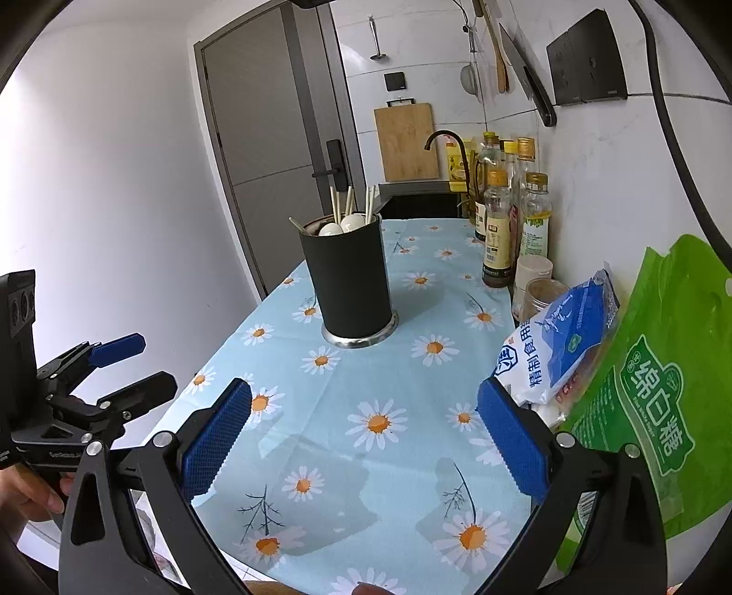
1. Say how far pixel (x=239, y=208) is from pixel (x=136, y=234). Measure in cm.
Pixel (x=136, y=234) lies at a distance from pixel (x=239, y=208) of about 70.6 cm.
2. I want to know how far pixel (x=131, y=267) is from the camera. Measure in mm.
The estimated depth of pixel (x=131, y=267) from the camera is 1050 mm.
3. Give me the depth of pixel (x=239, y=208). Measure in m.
From where the picture was taken, pixel (x=239, y=208) is about 1.603 m away.
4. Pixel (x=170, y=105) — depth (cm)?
Seen from the camera, pixel (x=170, y=105) lies at a depth of 103.3 cm.
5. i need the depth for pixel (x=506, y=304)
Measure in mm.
The camera sees pixel (x=506, y=304) at a depth of 406 mm.
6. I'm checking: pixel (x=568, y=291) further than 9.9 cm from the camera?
yes
